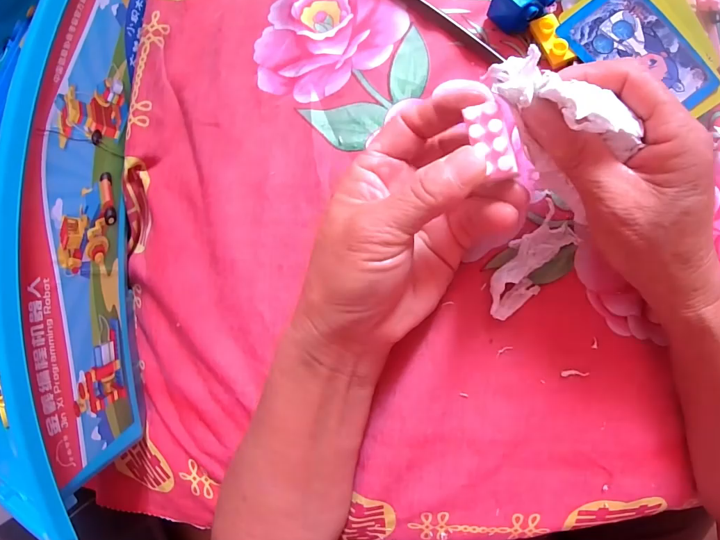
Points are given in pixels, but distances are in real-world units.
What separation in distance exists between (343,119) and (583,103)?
0.145 metres

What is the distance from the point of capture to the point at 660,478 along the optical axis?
193 millimetres

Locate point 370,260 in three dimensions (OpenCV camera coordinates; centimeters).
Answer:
(0.4, -0.4, 16.5)

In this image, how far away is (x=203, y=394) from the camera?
0.273m

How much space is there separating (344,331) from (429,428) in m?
0.087

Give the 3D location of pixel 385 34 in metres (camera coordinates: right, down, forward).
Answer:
(0.007, -0.140, 0.227)

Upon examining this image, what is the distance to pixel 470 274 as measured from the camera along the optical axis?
8.24 inches

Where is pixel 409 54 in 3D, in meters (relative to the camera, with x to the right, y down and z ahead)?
(0.022, -0.126, 0.226)

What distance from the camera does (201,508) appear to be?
11.48 inches

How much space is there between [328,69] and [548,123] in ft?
0.491

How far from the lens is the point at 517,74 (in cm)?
14.5

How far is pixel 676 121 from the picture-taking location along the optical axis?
0.118m

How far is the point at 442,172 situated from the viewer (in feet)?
0.515

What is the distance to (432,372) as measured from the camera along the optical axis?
0.716 ft

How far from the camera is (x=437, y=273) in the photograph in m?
0.197
